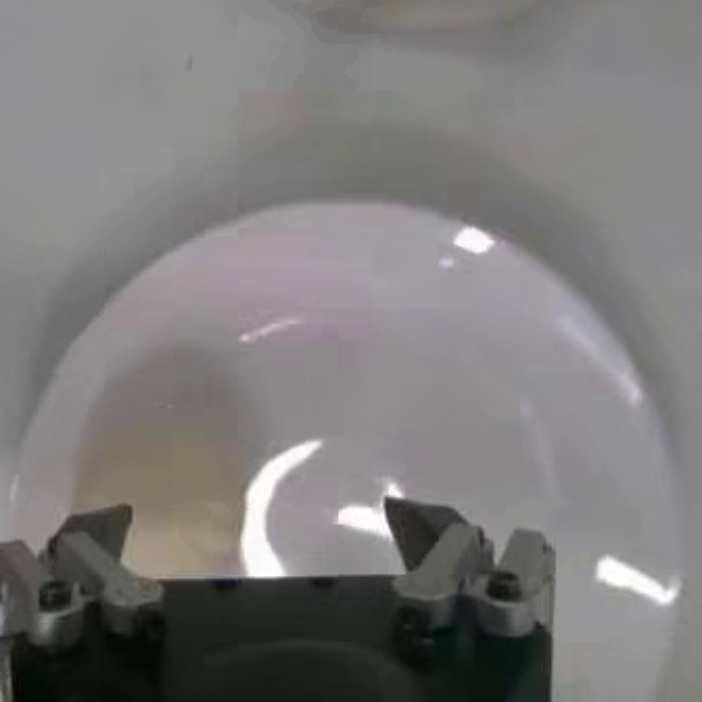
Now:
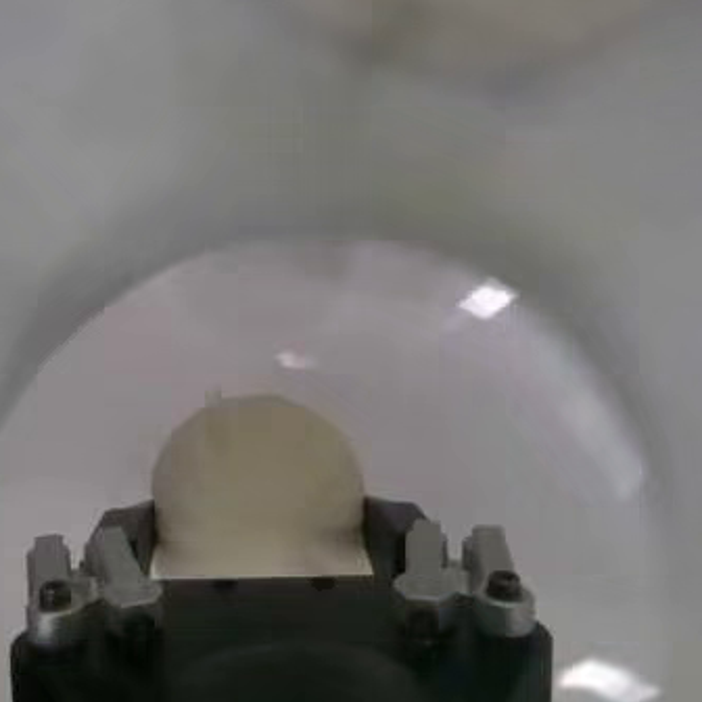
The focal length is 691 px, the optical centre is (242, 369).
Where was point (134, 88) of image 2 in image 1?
[127, 84]
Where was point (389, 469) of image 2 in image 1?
[409, 429]
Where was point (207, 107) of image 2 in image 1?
[199, 95]
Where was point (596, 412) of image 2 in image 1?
[608, 356]
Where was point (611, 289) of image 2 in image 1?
[613, 234]
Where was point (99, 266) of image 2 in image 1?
[108, 259]
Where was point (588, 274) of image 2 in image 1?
[589, 222]
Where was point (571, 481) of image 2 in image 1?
[589, 426]
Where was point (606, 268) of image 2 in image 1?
[607, 214]
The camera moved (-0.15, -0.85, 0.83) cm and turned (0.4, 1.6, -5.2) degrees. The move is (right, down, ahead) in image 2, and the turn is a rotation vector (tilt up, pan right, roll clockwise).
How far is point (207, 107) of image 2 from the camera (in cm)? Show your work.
Match in image 1: (199, 95)
Lens distortion: small
Corrected for the turn = (199, 95) rotated by (-0.4, -1.6, 5.2) degrees = (205, 96)
Shift in y = 96 − 107 = -11 px
Pixels from centre = 96 − 369 = -273 px
Depth = (focal length × move down − pixels from centre × move ahead) / shift = (691 × (-0.85) − (-273) × 0.83) / (-11) = (-587.35 − (-226.59)) / (-11) = -360.76 / (-11) = 32.8 cm
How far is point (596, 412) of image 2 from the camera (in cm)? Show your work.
Match in image 1: (608, 356)
Lens distortion: small
Corrected for the turn = (608, 356) rotated by (-0.4, -1.6, 5.2) degrees = (583, 393)
Shift in y = 393 − 412 = -19 px
Pixels from centre = 393 − 369 = 24 px
Depth = (focal length × move down − pixels from centre × move ahead) / shift = (691 × (-0.85) − 24 × 0.83) / (-19) = (-587.35 − 19.92) / (-19) = -607.27 / (-19) = 32.0 cm
